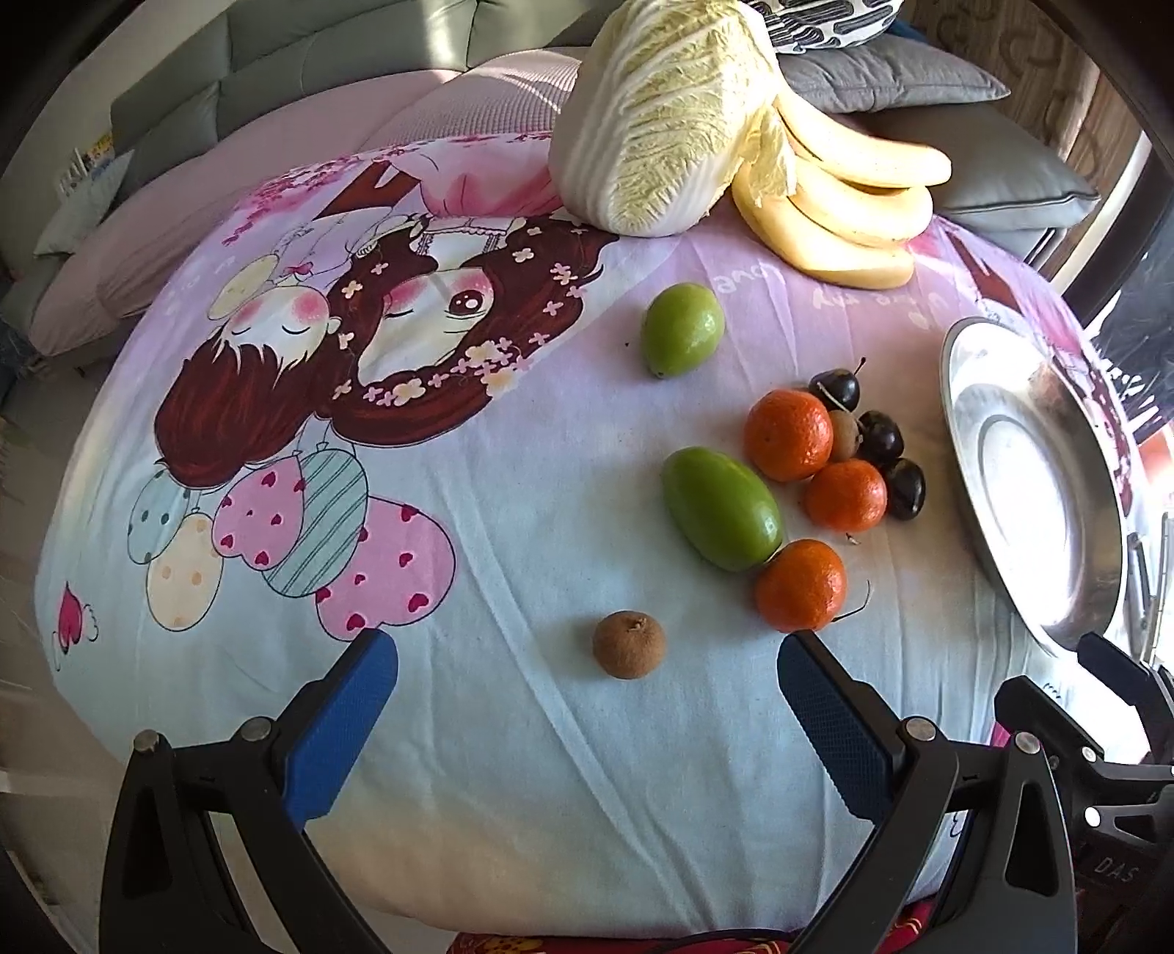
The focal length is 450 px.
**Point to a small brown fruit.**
<629, 644>

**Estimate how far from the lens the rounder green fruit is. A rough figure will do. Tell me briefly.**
It's about 193 mm away.

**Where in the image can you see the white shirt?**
I don't see any white shirt in this image.

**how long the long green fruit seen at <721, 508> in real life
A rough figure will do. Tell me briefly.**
I'd put the long green fruit seen at <721, 508> at 55 mm.

